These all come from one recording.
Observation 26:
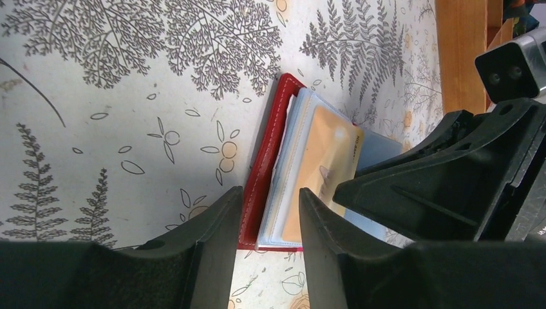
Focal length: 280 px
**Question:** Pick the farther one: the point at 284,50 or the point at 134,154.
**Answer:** The point at 284,50.

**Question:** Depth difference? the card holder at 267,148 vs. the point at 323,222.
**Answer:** 0.065 m.

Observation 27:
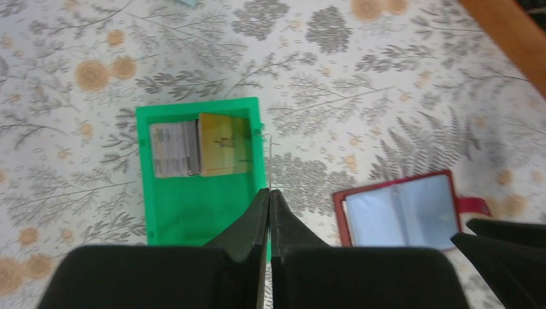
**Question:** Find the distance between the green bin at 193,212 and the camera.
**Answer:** 0.343 m.

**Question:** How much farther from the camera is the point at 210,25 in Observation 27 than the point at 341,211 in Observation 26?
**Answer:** 0.146 m.

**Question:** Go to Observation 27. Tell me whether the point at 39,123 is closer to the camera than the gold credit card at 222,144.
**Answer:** No.

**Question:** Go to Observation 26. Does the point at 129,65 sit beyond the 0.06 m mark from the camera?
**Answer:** Yes.

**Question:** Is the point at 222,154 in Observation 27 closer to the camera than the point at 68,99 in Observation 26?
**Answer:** No.

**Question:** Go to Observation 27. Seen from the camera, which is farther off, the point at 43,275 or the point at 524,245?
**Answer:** The point at 43,275.

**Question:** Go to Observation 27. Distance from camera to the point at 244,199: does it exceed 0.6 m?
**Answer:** No.

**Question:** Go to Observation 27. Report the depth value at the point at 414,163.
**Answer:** 0.360 m.

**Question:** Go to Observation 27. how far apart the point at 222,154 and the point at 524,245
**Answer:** 0.290 m.

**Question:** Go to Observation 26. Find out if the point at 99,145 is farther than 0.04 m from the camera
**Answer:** Yes.

